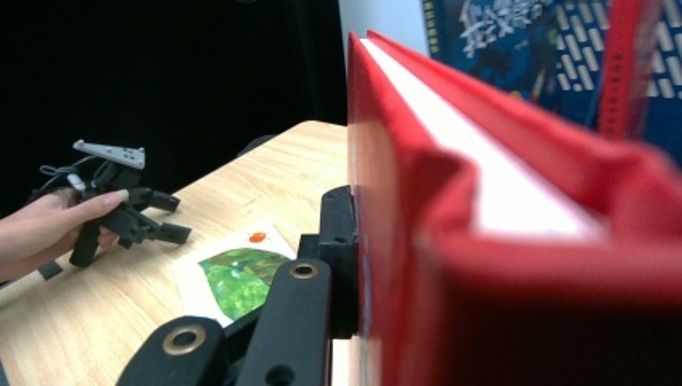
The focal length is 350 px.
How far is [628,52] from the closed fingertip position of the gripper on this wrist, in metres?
0.177

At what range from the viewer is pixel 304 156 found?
0.632 metres

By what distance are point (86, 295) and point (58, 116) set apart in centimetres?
104.9

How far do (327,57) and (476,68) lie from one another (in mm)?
1485

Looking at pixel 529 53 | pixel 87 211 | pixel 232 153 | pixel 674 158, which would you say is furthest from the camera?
pixel 232 153

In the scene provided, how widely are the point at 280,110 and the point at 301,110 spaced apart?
0.128 m

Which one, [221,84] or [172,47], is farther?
[221,84]

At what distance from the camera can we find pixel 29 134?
1105 mm

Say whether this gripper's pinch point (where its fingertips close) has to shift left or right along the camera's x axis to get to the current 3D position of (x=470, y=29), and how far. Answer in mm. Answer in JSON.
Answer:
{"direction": "right", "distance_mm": 77}

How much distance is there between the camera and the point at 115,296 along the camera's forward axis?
0.402 meters

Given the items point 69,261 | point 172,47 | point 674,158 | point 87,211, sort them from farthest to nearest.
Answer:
point 172,47 > point 69,261 > point 87,211 > point 674,158

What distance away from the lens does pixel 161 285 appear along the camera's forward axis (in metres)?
0.406

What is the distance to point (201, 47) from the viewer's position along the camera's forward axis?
1.502m

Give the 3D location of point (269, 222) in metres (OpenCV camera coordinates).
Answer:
(-0.096, 0.041, 0.479)

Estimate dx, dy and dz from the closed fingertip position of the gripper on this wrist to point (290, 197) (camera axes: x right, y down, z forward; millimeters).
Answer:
(-83, 0, 414)

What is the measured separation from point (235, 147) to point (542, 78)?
1.697m

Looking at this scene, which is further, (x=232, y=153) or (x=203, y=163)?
(x=232, y=153)

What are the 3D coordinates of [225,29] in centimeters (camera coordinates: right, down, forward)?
(-51.0, -73.1, 155.9)

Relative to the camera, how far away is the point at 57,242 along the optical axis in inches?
16.32

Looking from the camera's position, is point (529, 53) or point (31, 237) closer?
point (529, 53)

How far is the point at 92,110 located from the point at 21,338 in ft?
3.647

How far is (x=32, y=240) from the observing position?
36.5 cm

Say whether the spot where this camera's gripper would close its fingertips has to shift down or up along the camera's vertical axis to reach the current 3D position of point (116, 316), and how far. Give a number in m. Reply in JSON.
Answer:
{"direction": "down", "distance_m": 0.128}

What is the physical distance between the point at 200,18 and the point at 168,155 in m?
0.597

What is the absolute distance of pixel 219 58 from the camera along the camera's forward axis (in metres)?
1.587

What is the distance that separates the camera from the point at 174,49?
4.619 ft

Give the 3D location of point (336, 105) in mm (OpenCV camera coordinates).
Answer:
(-14, -434, 1737)
